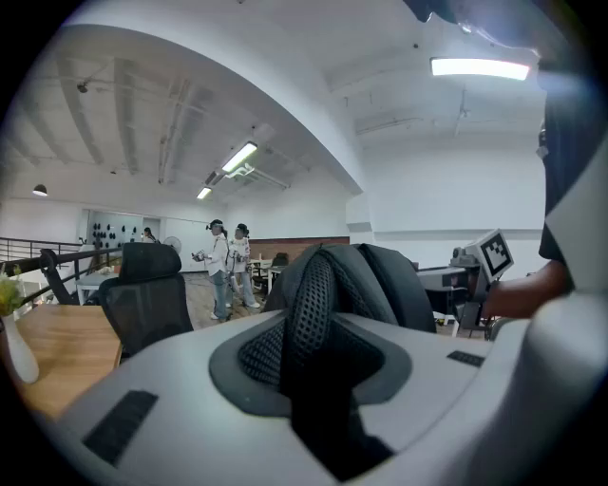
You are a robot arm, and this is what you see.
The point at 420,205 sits 6 ft from the camera.
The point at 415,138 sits 6 ft from the camera.
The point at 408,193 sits 7 ft from the camera.
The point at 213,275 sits 6 ft from the camera.
